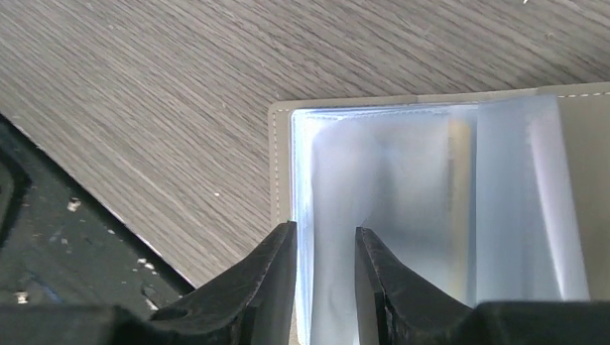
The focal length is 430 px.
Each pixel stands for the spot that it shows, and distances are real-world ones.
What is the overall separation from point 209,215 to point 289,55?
80mm

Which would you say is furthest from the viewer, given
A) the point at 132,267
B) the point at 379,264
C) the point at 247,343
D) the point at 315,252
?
the point at 132,267

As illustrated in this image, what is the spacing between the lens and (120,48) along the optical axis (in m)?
0.209

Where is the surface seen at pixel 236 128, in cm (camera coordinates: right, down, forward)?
(-2.9, -1.9, 18.5)

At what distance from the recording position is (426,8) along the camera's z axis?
14.7 cm

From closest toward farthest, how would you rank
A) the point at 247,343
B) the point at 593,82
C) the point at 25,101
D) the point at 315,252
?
the point at 247,343 → the point at 593,82 → the point at 315,252 → the point at 25,101

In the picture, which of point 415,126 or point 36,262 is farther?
point 36,262

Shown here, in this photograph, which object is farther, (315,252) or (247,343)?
(315,252)

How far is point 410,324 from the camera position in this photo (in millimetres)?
64

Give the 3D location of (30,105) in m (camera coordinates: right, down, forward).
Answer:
(-0.148, -0.036, 0.241)

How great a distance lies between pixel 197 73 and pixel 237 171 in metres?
0.046

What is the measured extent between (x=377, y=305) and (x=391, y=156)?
78 mm

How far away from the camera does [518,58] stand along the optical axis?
0.446 ft

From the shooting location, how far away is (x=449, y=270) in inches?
5.65

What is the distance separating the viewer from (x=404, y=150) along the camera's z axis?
5.80 inches

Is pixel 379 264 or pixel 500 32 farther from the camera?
pixel 500 32

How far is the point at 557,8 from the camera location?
5.10 inches

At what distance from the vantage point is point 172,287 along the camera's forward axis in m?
0.212

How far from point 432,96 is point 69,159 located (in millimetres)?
189

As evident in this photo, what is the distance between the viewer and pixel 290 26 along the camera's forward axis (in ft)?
0.557

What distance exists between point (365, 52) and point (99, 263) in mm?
176

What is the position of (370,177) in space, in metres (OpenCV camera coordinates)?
(0.024, 0.002, 0.152)
